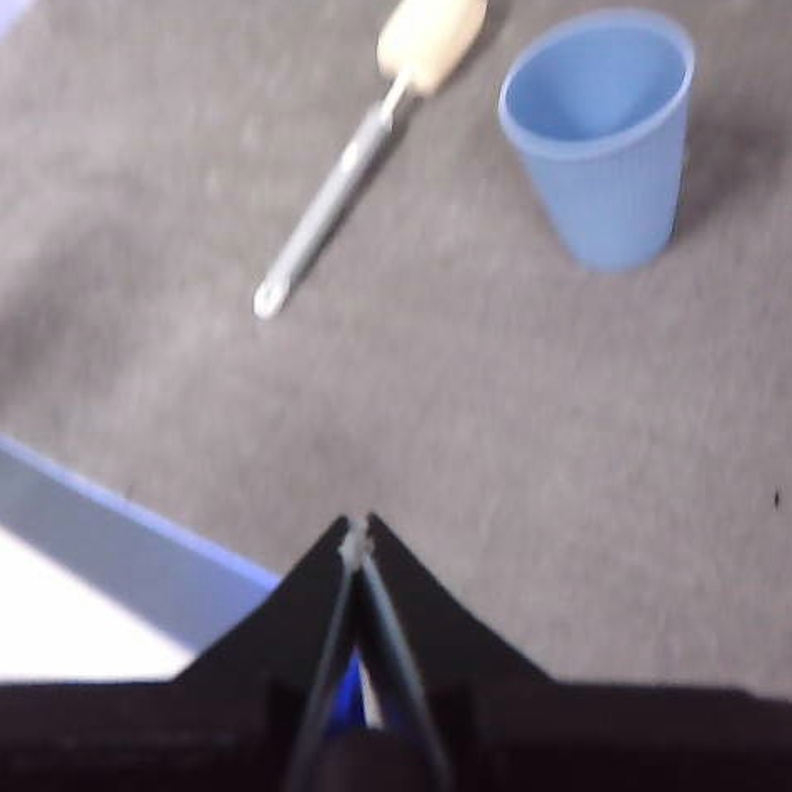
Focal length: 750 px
Which is nearer to the fingertips of the gripper, the cup or the grey handle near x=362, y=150?
=> the cup
